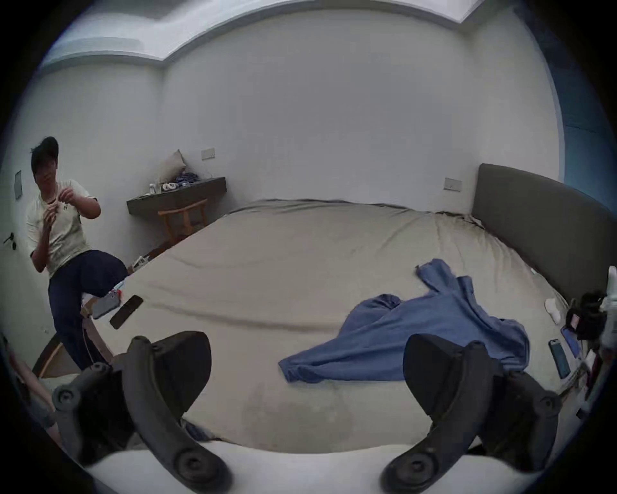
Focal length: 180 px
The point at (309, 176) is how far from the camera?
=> Looks like 55.5 inches.
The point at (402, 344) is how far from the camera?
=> Looks like 12.7 inches.
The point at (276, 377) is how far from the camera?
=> Looks like 11.1 inches.
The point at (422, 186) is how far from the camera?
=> Looks like 48.7 inches.
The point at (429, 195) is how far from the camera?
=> Looks like 49.2 inches.
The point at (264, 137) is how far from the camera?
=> Looks like 51.9 inches.
